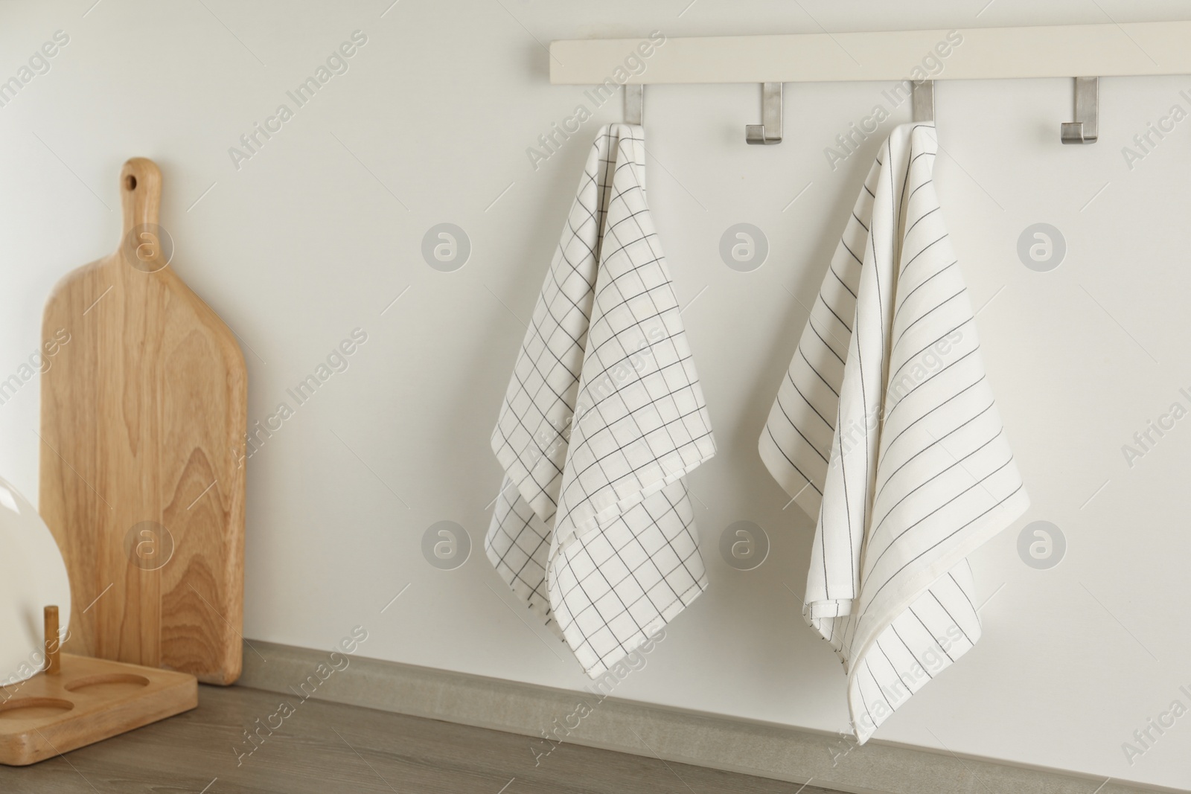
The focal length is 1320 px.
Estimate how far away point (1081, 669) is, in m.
0.86
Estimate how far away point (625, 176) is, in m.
0.90
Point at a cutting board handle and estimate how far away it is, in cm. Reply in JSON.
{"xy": [142, 214], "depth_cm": 106.3}
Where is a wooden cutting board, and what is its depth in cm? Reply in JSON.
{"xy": [144, 454], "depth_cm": 106.8}
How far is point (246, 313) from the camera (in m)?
1.06
